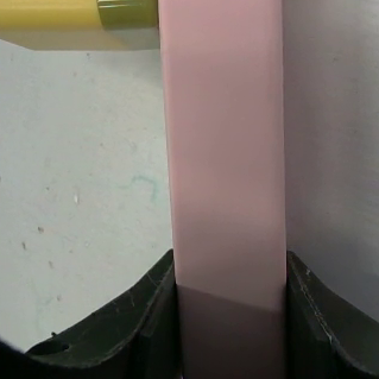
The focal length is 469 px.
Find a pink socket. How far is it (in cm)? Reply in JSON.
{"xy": [220, 92], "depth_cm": 10.3}
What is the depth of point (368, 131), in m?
0.132
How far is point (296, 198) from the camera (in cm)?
14.6
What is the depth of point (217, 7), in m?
0.099
